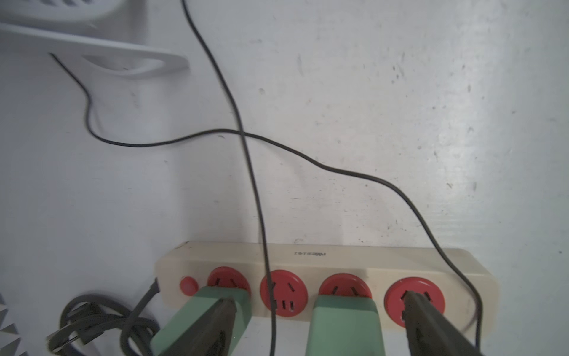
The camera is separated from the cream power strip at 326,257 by 141 mm.
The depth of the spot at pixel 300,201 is 157 mm.
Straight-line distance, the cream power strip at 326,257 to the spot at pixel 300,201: 43 mm.
